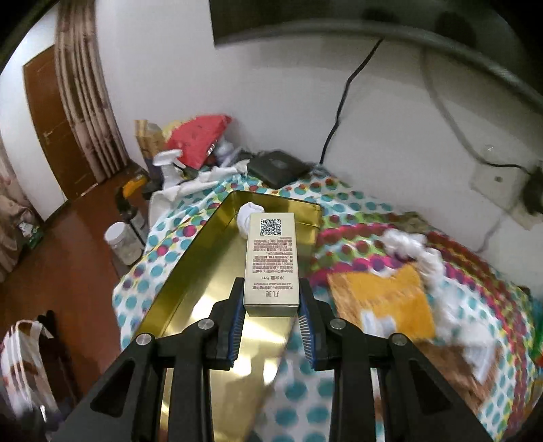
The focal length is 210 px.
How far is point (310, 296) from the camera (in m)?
0.10
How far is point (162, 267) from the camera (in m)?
0.30
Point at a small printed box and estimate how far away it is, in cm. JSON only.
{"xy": [272, 293], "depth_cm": 10.3}
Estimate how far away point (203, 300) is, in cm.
26.1
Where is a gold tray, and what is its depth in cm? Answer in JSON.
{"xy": [202, 278], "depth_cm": 28.4}
